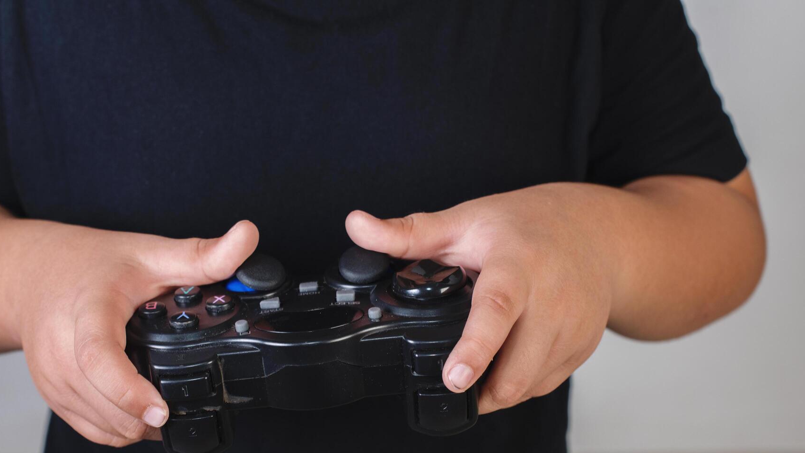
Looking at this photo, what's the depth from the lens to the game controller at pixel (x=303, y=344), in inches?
18.7 inches
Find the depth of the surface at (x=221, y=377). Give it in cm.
47.8 centimeters
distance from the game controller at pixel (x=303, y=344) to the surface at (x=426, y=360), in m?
0.053 meters
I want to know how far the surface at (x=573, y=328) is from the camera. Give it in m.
0.491 meters
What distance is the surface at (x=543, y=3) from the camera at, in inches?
24.1 inches
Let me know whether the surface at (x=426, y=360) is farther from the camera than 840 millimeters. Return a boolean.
false
